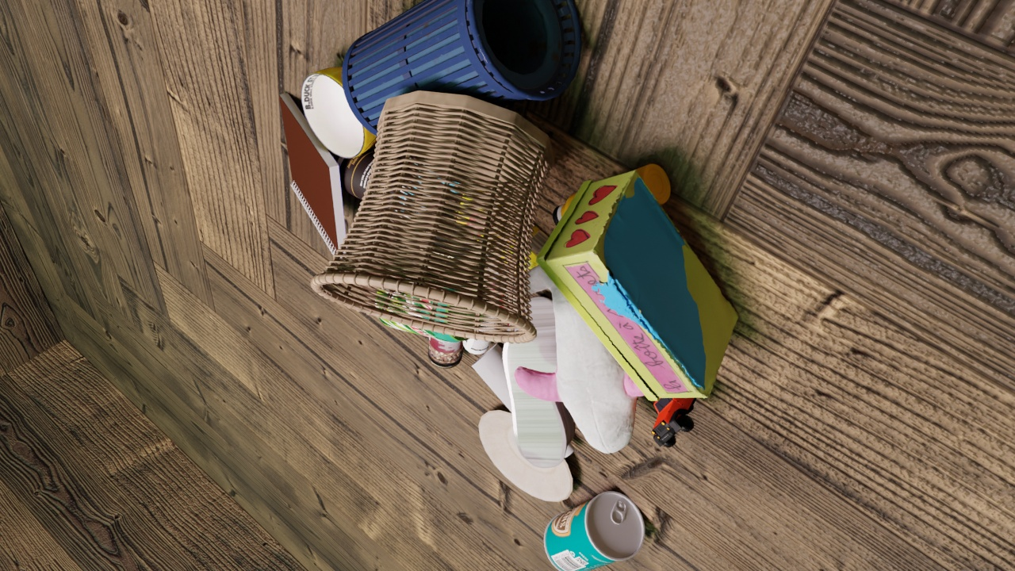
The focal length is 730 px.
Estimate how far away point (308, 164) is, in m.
1.072
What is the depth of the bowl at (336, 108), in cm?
95.9
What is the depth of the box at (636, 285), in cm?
73.6
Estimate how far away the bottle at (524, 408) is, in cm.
109.0
